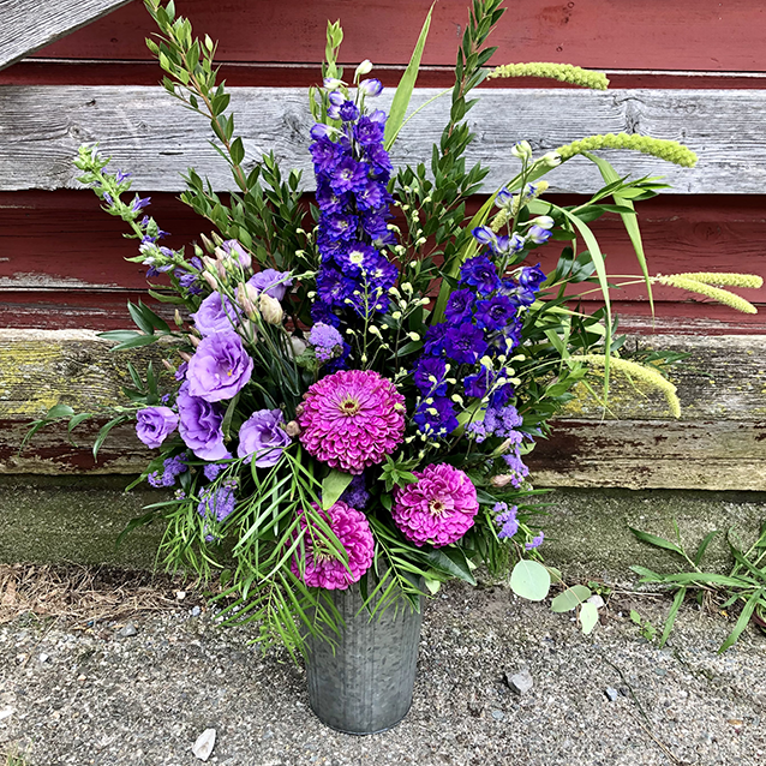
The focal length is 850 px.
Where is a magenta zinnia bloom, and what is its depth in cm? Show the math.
Pixel: (352, 419)
Opposite edges: (300, 438), (404, 400)
Size in pixels = √((404 − 300)² + (438 − 400)²) = 111 px
Actual size ≈ 11.4 cm
Distance = focal length × actual size ÷ size in pixels = 850 × 11.4 ÷ 111 = 87.3 cm
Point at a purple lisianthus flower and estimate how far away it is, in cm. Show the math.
Pixel: (201, 425)
Opposite edges: (181, 386), (217, 459)
Size in pixels = √((217 − 181)² + (459 − 386)²) = 81 px
Actual size ≈ 8.4 cm
Distance = focal length × actual size ÷ size in pixels = 850 × 8.4 ÷ 81 = 88.1 cm
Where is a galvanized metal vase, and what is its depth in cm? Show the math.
Pixel: (364, 666)
Opposite edges: (345, 732), (402, 599)
Size in pixels = √((402 − 345)² + (732 − 599)²) = 145 px
Actual size ≈ 18.6 cm
Distance = focal length × actual size ÷ size in pixels = 850 × 18.6 ÷ 145 = 109.0 cm
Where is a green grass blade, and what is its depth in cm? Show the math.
Pixel: (627, 221)
Opposite edges: (602, 157), (653, 316)
Size in pixels = √((653 − 602)² + (316 − 157)²) = 167 px
Actual size ≈ 15.9 cm
Distance = focal length × actual size ÷ size in pixels = 850 × 15.9 ÷ 167 = 80.9 cm
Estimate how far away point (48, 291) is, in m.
1.45
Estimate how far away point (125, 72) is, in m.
1.29
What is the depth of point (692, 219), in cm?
136.7
